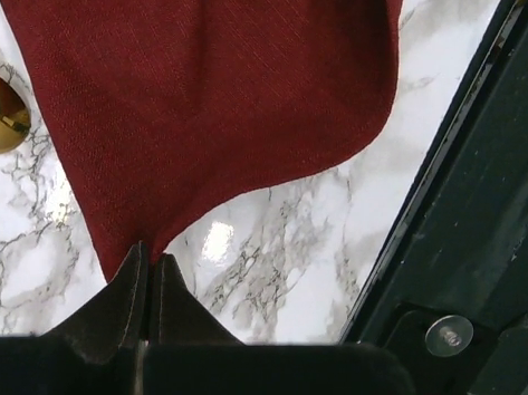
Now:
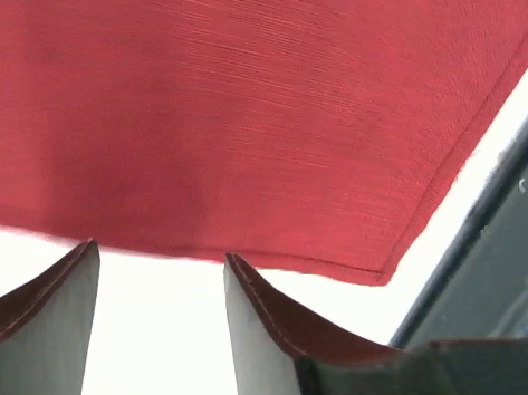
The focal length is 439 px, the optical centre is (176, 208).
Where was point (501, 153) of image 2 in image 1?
out of view
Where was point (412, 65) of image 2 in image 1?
out of view
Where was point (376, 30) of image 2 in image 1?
out of view
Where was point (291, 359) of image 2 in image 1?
on the gripper
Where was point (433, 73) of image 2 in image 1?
out of view
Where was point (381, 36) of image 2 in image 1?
out of view
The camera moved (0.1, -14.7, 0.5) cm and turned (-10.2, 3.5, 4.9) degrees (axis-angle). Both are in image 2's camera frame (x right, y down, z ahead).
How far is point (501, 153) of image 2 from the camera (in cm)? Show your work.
Same point in image 1: out of view, so can't triangulate
Depth: about 18.3 cm
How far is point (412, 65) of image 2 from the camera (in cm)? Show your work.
Same point in image 1: out of view, so can't triangulate
Depth: about 15.9 cm
